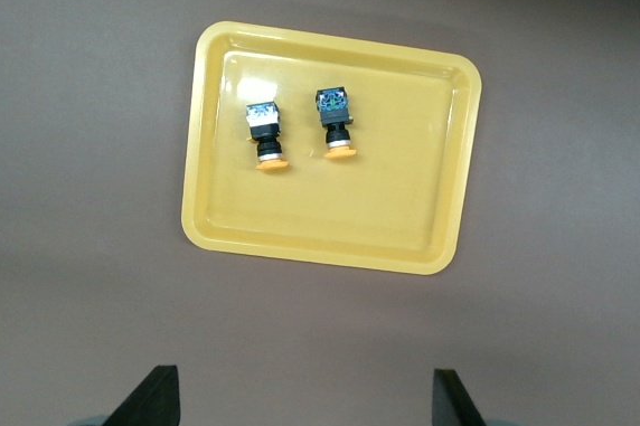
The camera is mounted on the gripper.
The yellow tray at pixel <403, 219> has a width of 33.8 cm.
